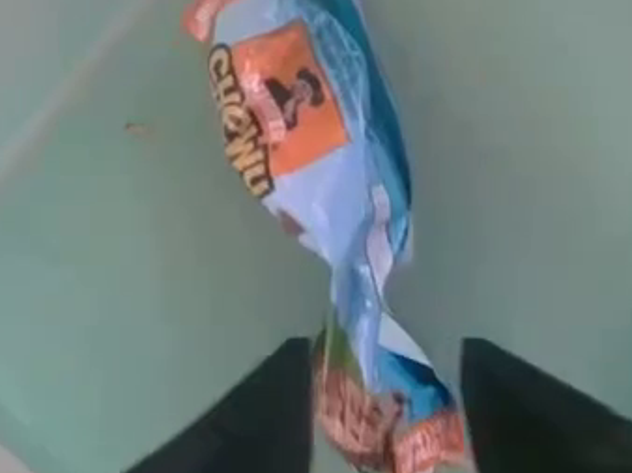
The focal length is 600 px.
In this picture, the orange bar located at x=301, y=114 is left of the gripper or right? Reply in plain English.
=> Left, I think.
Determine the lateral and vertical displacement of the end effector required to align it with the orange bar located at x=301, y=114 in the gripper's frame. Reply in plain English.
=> Go 0.015 metres to the left and 0.043 metres up.
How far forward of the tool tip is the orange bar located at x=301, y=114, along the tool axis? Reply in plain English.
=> 0.021 metres or so.
